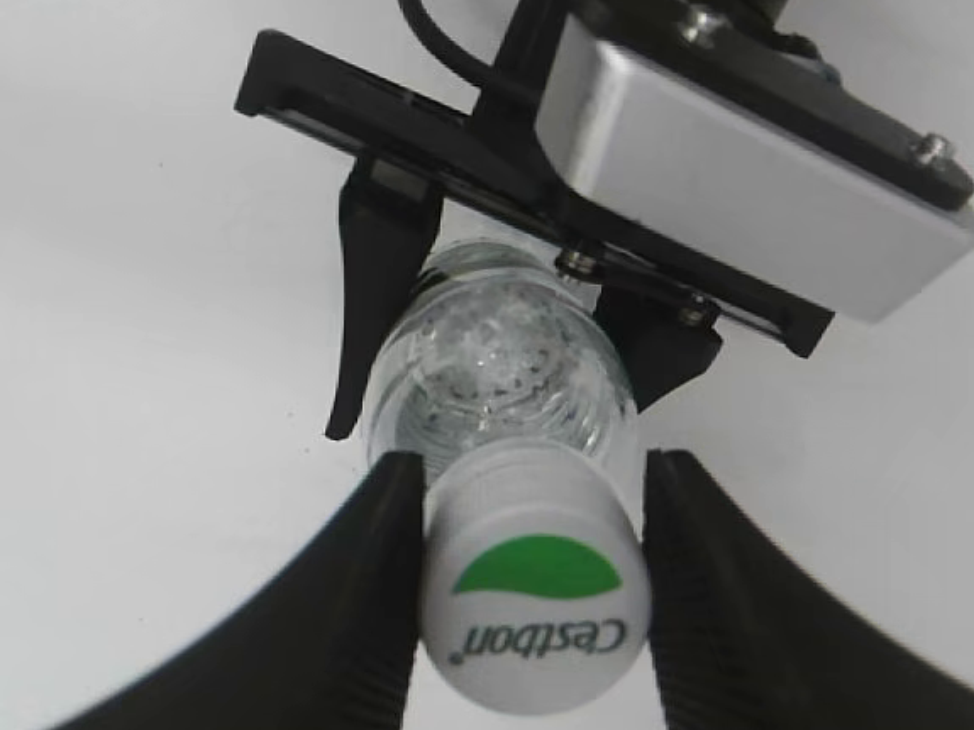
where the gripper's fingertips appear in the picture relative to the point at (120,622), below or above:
above
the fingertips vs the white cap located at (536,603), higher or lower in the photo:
higher
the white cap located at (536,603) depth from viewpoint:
10.1 centimeters
